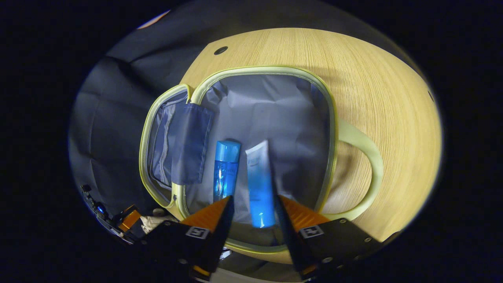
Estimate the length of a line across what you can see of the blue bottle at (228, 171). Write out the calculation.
True size: about 3.8 cm
Opposite edges: (214, 170), (237, 172)
Apparent size = sqrt((237 - 214)^2 + (172 - 170)^2) = 23 px
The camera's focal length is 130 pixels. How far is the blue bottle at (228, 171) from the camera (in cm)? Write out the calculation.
Distance = focal length * true size / apparent size = 130 * 3.8 / 23 = 21.5 cm
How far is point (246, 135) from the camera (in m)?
0.213
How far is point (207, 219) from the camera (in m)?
0.086
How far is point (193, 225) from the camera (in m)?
0.073
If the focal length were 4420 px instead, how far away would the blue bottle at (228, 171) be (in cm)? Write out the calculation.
Distance = focal length * true size / apparent size = 4420 * 3.8 / 23 = 730.3 cm
